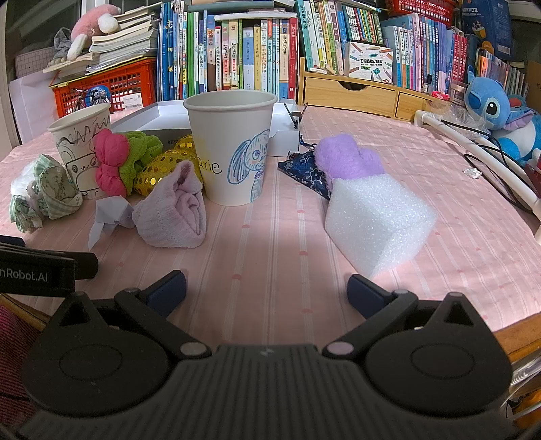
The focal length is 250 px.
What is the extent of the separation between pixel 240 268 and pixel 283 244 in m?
0.037

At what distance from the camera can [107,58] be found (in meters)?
0.461

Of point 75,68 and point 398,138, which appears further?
point 75,68

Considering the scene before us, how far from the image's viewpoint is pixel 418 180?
276 millimetres

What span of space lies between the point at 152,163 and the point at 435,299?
25.6 centimetres

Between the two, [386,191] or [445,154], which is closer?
[386,191]

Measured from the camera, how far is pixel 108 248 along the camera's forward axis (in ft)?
0.546

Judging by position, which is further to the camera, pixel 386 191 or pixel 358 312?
pixel 386 191

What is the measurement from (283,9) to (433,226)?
583 millimetres

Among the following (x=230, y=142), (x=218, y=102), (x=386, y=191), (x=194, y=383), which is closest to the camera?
(x=194, y=383)

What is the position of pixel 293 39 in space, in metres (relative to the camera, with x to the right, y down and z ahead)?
(0.061, -0.408, 0.480)

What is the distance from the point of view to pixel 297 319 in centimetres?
13.3

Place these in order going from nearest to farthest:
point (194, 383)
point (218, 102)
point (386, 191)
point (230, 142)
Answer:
point (194, 383)
point (386, 191)
point (230, 142)
point (218, 102)

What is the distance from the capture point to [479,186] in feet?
0.912

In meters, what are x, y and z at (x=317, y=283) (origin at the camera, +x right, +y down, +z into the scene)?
(0.032, 0.043, 0.153)

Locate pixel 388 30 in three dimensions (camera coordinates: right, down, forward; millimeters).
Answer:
(314, -477, 465)

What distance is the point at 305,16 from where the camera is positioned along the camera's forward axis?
47.4 centimetres

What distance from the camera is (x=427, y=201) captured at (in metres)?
0.238

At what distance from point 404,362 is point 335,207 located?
133 mm

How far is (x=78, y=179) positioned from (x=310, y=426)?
0.279 metres

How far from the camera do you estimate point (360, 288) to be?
120 mm

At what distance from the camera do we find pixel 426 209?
144mm

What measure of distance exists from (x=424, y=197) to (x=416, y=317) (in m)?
0.214
